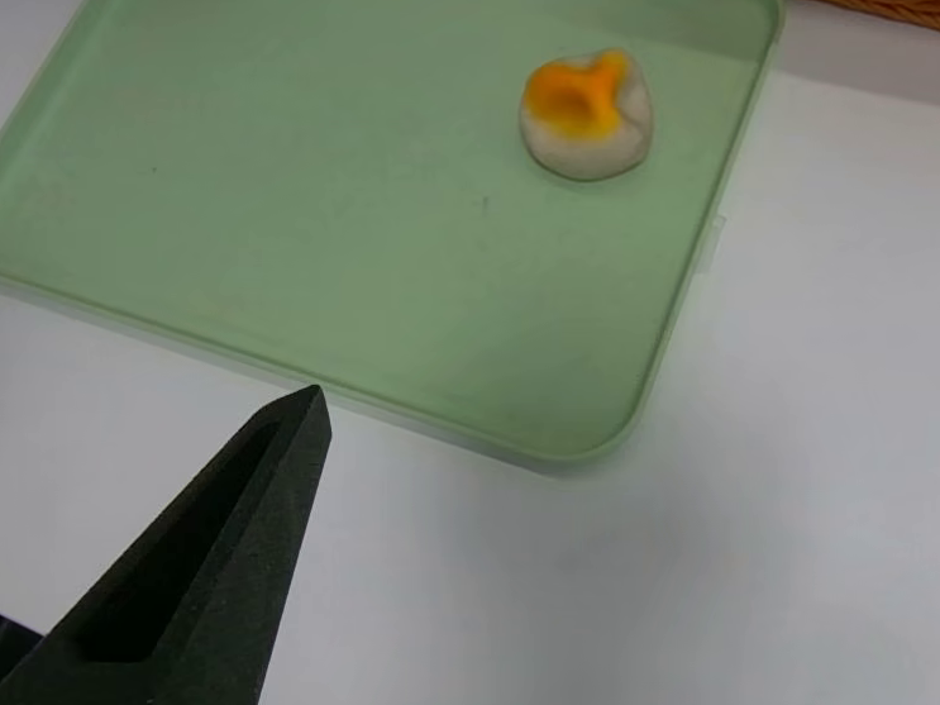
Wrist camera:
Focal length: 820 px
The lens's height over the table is 33.1 cm.
